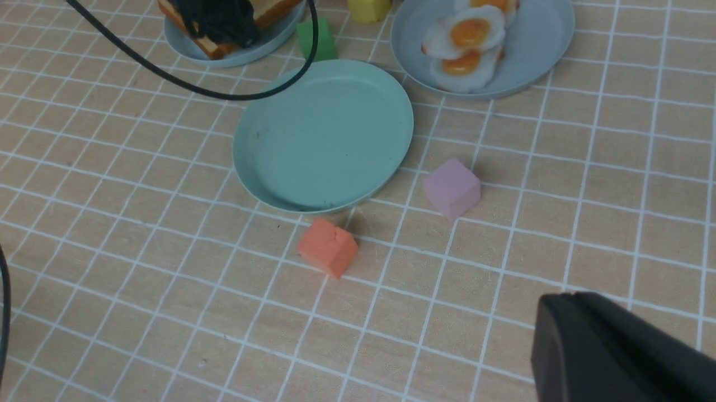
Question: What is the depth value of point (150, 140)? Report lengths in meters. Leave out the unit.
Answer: 0.583

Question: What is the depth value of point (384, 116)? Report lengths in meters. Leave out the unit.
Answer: 0.519

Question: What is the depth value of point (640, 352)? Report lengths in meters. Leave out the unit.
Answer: 0.089

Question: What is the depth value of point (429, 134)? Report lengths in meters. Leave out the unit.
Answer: 0.504

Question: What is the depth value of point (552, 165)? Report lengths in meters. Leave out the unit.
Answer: 0.459

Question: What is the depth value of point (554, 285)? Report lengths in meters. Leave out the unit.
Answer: 0.407

